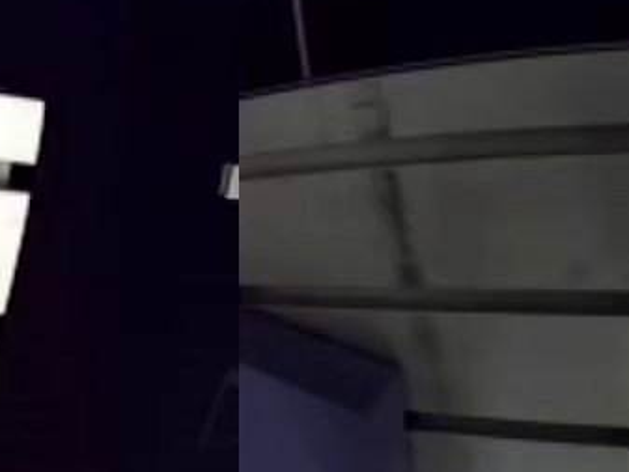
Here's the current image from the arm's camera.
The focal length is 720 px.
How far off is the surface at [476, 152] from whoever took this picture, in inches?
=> 7.5 inches.
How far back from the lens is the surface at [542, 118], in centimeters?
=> 18.1 centimeters.
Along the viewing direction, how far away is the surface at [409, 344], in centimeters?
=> 21.5 centimeters.
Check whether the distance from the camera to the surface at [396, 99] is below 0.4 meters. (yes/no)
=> Yes.
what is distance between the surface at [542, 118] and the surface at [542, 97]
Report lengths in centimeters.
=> 0.6 centimeters.
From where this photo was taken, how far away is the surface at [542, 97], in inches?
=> 7.1 inches.
